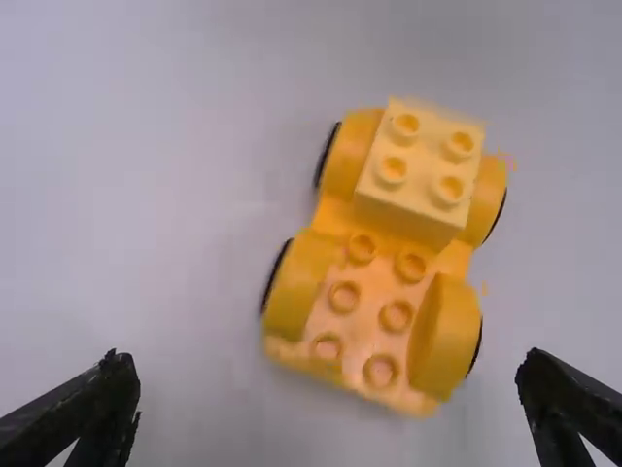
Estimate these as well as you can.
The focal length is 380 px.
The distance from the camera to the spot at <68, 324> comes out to 119 mm.
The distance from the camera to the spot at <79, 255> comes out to 128 mm.
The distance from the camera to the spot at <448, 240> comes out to 109 mm.
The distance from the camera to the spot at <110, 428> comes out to 83 mm.
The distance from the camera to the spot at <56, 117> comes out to 149 mm.
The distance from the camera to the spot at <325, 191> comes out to 122 mm.
